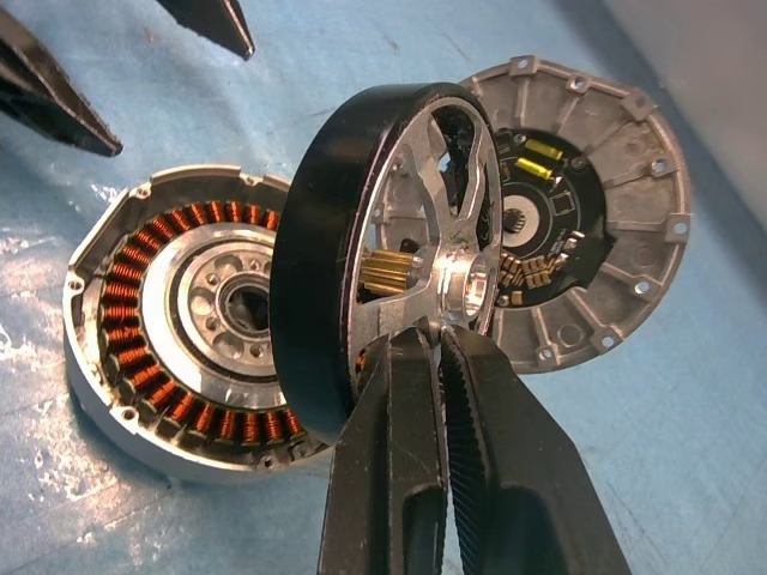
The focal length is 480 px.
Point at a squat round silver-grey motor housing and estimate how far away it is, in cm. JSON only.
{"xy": [171, 371], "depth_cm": 13.5}
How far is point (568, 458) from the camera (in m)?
0.06
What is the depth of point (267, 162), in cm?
22.5
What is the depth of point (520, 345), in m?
0.14
